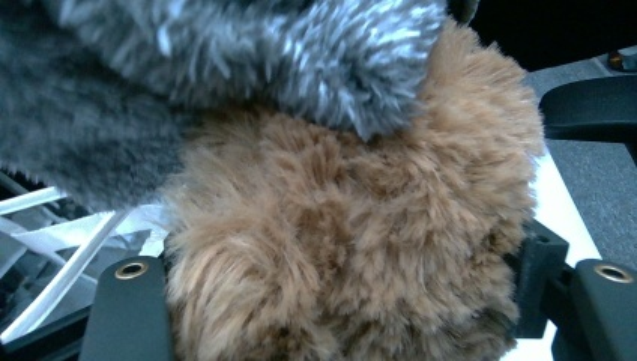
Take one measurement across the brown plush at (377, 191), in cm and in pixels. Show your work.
Physical size ~ 8.6 cm
Opposite edges: (166, 190), (529, 192)
Size in the image = sqrt((529 - 166)**2 + (192 - 190)**2) = 363 px
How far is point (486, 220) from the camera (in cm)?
7.3
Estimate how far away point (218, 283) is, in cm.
6.7
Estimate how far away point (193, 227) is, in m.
0.072
